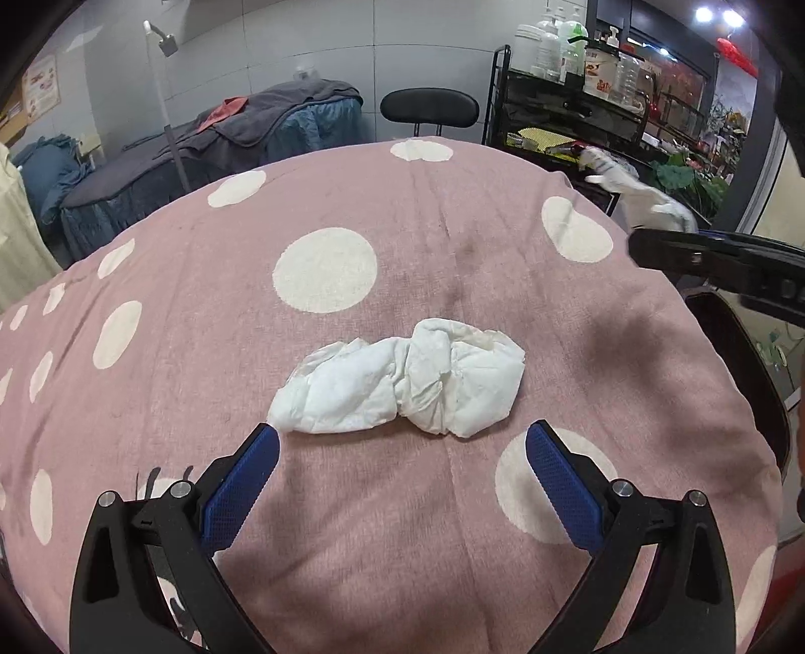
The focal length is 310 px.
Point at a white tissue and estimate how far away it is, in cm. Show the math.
Pixel: (454, 378)
Endpoints: (291, 373), (521, 380)
Span in pixels = √((521 − 291)² + (380 − 373)²) = 230 px
Physical span ≈ 11.9 cm
Depth = focal length × physical span / span in pixels = 310 × 11.9 / 230 = 16.0 cm
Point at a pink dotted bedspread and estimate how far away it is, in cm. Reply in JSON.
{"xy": [401, 539], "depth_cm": 11.0}
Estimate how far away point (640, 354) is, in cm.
15.7
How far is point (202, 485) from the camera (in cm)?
6.8
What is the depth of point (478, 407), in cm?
15.8
